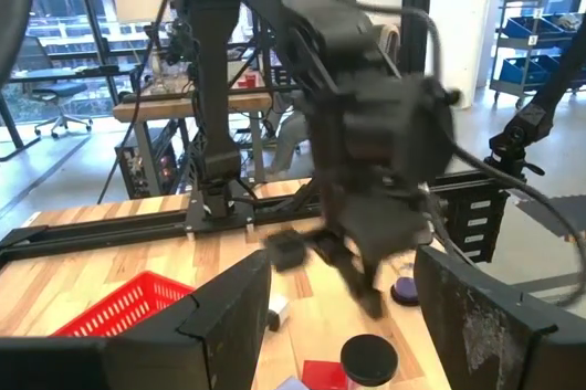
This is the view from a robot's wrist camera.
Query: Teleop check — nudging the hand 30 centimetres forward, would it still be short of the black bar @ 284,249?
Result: No
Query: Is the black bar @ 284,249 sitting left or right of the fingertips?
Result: Left
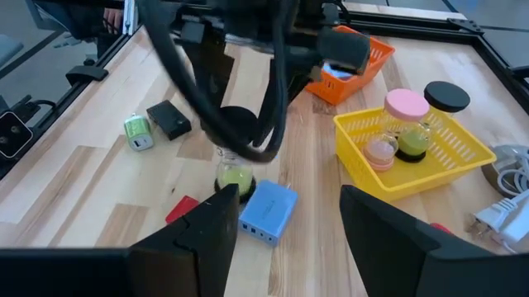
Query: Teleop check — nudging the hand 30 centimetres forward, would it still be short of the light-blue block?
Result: No
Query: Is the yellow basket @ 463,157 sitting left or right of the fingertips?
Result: Right
